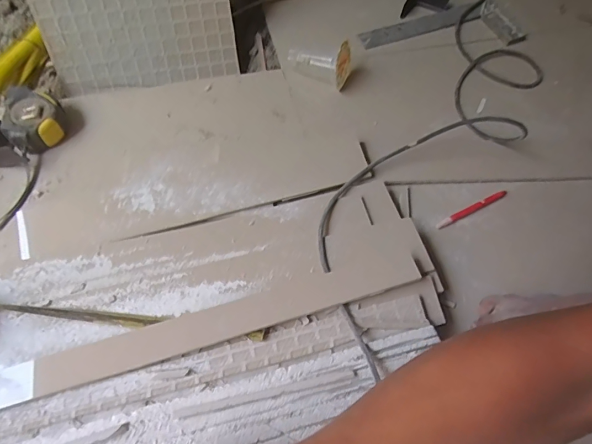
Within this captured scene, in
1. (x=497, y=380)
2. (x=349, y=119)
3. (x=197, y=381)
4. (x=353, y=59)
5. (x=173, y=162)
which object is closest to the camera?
(x=497, y=380)

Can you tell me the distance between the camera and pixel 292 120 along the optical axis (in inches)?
24.68

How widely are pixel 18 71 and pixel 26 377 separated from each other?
458 millimetres

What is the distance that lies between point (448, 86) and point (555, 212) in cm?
26.4

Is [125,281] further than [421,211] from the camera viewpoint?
No

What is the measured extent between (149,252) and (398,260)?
30.3 centimetres

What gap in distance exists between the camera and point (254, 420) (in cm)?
37.9

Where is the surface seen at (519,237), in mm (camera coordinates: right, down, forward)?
(321, 22, 569)

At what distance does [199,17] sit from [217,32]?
0.120 ft

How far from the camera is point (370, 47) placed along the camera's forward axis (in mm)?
711

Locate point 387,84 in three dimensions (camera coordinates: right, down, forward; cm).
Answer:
(15.5, -23.3, 66.9)

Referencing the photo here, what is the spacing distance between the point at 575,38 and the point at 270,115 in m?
0.598

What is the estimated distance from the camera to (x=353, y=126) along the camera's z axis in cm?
61.9

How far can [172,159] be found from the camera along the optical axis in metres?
0.570

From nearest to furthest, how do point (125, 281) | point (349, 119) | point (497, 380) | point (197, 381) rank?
1. point (497, 380)
2. point (197, 381)
3. point (125, 281)
4. point (349, 119)

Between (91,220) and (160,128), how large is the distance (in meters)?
0.186

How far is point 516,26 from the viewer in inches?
29.11

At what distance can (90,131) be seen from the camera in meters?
0.605

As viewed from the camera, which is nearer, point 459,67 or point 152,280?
point 152,280

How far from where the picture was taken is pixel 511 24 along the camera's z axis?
742mm

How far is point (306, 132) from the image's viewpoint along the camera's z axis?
613 mm

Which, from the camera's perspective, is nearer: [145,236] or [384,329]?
[384,329]

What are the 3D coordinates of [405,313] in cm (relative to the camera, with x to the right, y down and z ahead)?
(12.5, 10.5, 45.3)
